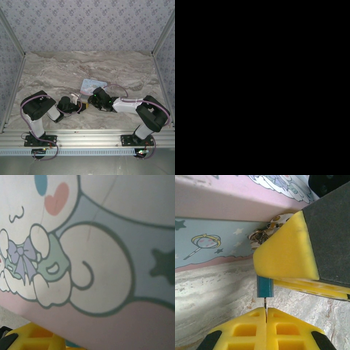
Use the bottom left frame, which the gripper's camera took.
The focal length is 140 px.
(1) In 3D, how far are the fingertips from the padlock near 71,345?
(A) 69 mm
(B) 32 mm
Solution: B
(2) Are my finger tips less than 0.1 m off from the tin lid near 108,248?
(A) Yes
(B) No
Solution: A
